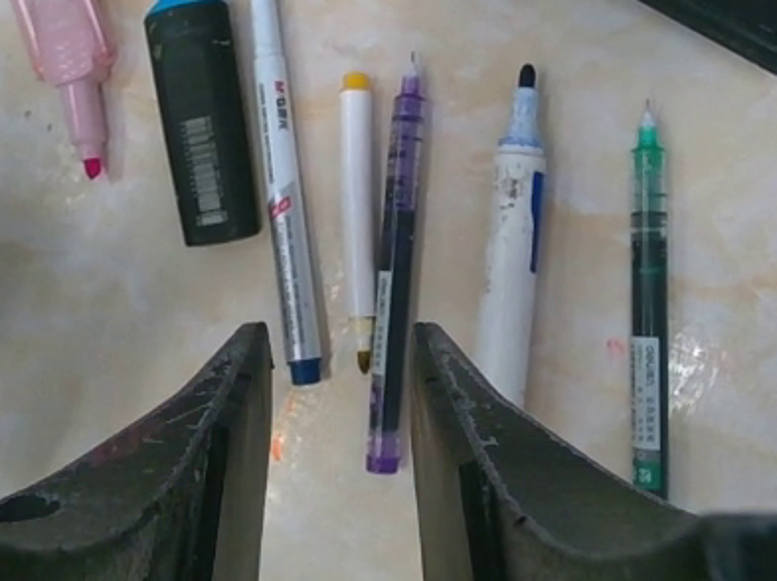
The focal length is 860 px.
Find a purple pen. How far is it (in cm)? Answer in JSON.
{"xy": [396, 251], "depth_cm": 24.9}
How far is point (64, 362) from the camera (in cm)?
28.1
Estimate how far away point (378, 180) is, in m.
0.26
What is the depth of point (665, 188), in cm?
24.0
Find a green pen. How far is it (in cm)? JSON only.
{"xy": [645, 157], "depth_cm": 23.5}
